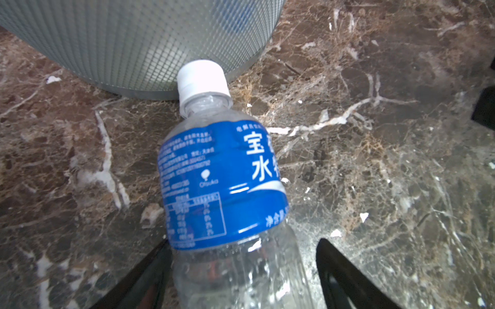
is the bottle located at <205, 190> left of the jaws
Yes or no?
yes

